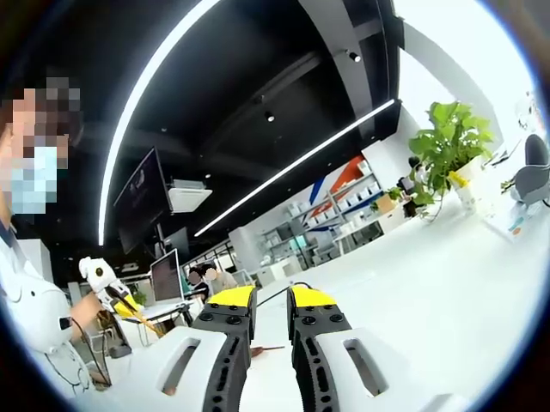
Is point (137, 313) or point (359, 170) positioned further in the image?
point (359, 170)

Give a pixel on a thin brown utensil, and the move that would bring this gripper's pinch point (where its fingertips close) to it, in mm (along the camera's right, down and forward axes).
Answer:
[260, 349], offset (-33, 214, 131)

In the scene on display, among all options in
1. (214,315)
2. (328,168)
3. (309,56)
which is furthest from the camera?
(328,168)

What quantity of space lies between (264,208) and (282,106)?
3.569 metres

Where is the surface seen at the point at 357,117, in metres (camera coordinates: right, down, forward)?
(1.774, -1.840, 3.158)

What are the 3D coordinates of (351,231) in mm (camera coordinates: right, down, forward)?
(1333, 437, 2832)

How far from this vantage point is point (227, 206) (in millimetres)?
4801

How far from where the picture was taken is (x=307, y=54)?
1782 mm

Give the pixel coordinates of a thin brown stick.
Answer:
(148, 324)

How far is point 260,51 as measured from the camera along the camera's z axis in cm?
160.5

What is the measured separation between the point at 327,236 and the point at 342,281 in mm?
4454

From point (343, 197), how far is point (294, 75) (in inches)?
137.84

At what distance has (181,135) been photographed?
2350 millimetres

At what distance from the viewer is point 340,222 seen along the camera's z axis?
15.243 feet

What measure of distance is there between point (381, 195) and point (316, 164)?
1.923 meters

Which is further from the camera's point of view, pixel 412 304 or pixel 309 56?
pixel 309 56

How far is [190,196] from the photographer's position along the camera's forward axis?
319.1 cm

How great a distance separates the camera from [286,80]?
213.9 centimetres

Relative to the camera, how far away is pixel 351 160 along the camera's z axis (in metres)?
4.777

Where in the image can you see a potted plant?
(447,137)
